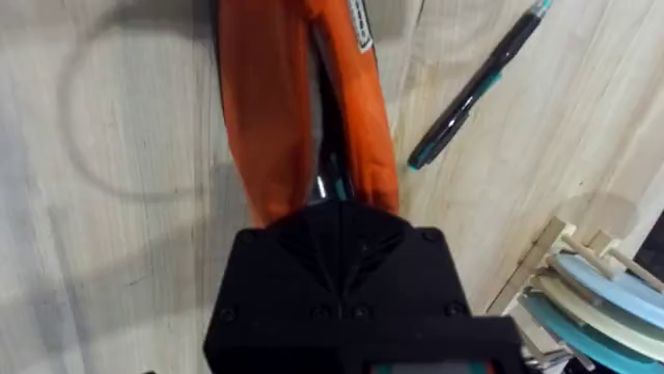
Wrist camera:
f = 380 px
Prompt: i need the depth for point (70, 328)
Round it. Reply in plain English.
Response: The range from the camera to point (70, 328) is 0.29 m.

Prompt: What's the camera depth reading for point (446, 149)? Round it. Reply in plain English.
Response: The range from the camera to point (446, 149) is 0.29 m.

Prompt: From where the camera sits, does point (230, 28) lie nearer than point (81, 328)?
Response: Yes

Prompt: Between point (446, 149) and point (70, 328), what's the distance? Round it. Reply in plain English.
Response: The distance of point (446, 149) from point (70, 328) is about 0.32 m.

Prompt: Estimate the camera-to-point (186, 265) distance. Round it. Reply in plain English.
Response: The camera is separated from point (186, 265) by 0.29 m.

